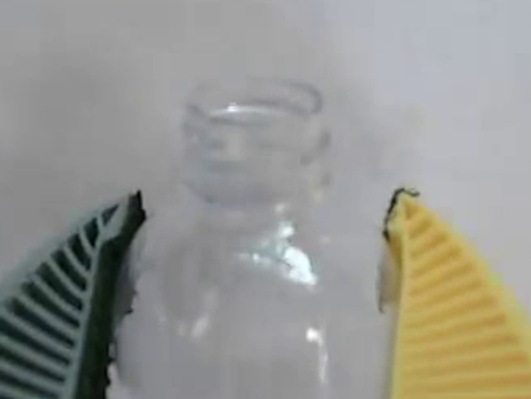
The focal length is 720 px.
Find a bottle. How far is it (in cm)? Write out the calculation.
Position in the image: (250, 345)
Edge pixels: (135, 285), (372, 285)
Size in the image = 372 − 135 = 237 px
Physical size ≈ 3.8 cm
Depth = focal length × physical size ÷ size in the image = 720 × 3.8 ÷ 237 = 11.5 cm
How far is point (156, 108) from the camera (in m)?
0.15
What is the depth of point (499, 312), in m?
0.10
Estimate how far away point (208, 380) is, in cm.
11.2
